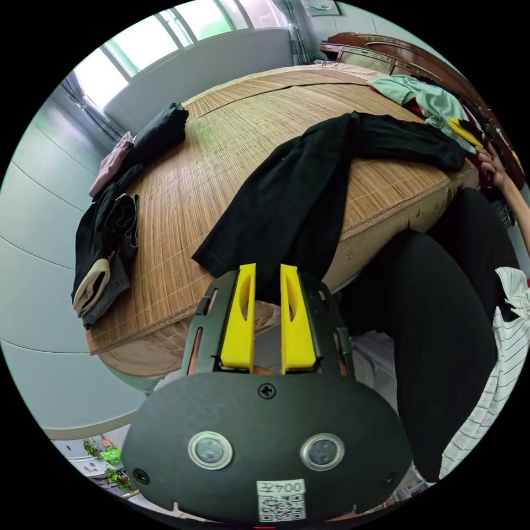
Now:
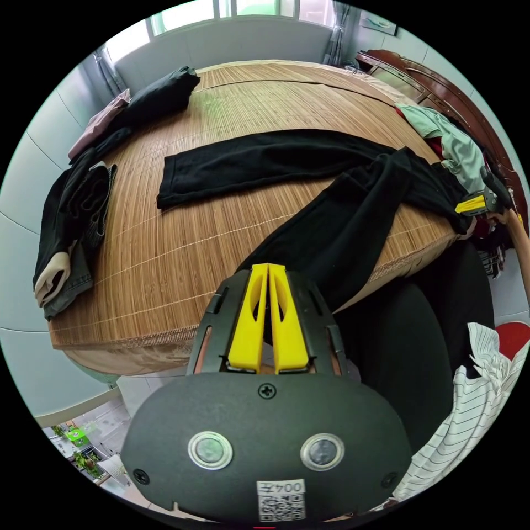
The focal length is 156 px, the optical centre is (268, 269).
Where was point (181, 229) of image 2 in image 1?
[198, 226]
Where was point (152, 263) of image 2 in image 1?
[179, 255]
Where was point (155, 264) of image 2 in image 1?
[181, 255]
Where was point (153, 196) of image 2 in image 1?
[174, 210]
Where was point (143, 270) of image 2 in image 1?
[173, 262]
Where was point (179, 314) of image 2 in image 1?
[202, 288]
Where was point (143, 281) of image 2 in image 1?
[172, 270]
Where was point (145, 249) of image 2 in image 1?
[173, 247]
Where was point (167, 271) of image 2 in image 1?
[190, 258]
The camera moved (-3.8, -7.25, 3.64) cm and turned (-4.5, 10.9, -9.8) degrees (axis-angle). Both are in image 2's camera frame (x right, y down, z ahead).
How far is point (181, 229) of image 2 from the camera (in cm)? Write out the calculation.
Match in image 1: (198, 226)
Lens distortion: too large to triangulate
Depth by eye ≈ 21.5 cm
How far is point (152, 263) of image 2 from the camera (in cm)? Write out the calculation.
Match in image 1: (179, 255)
Lens distortion: too large to triangulate
Depth by eye ≈ 20.3 cm
